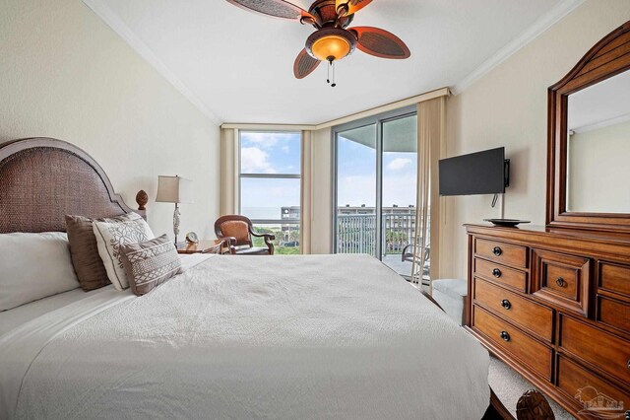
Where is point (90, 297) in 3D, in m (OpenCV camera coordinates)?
(-1.03, 0.40, 1.23)

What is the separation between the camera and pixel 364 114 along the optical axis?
3971 mm

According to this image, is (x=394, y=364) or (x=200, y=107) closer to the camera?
(x=394, y=364)

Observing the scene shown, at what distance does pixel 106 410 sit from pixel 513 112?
323cm

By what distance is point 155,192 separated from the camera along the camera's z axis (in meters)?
2.72

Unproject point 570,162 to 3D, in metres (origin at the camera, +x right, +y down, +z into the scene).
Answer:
(1.71, -0.32, 1.79)

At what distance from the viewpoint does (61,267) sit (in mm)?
1291

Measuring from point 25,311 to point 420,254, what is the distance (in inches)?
137

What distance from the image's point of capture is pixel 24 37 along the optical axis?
146 centimetres

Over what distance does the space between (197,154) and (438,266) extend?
3.55 metres

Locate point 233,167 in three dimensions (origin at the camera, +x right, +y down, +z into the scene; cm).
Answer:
(-144, -76, 473)

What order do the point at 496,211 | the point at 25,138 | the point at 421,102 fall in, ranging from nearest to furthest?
the point at 25,138 < the point at 496,211 < the point at 421,102

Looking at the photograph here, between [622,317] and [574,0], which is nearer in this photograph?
[622,317]

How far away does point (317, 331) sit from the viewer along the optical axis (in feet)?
2.96

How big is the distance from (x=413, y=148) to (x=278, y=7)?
2.73 metres

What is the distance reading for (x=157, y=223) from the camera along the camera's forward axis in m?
2.78

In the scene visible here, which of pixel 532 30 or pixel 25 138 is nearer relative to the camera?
pixel 25 138

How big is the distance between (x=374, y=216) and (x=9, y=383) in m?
3.92

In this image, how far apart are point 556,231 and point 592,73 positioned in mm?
996

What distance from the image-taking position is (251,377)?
75cm

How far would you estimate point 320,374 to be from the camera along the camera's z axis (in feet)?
2.50

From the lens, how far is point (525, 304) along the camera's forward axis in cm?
167

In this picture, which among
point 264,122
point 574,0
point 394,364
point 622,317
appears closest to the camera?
point 394,364
